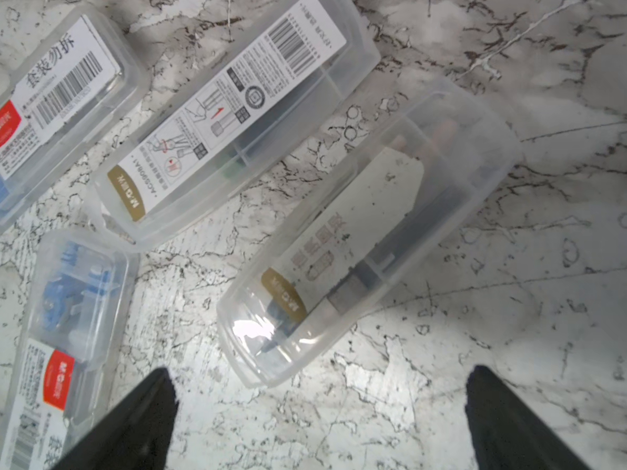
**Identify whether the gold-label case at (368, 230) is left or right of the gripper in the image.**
right

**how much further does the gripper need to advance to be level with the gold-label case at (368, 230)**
4.9cm

